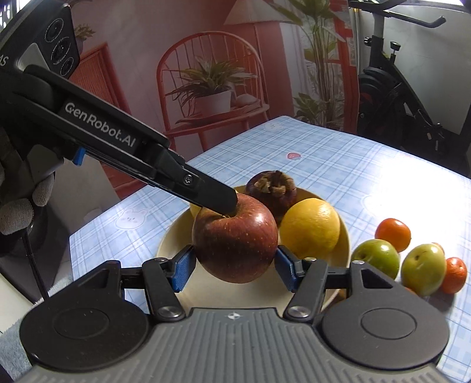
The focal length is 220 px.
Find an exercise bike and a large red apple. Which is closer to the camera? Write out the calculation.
Exercise bike: pixel (393, 117), depth: about 80.4 cm
Large red apple: pixel (236, 249), depth: about 11.1 cm
Comparison: 11.1 < 80.4
Closer to the camera: large red apple
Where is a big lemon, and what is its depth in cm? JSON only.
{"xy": [309, 228], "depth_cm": 17.1}
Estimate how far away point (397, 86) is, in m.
0.704
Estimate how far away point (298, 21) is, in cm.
66.5
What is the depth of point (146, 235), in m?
0.285
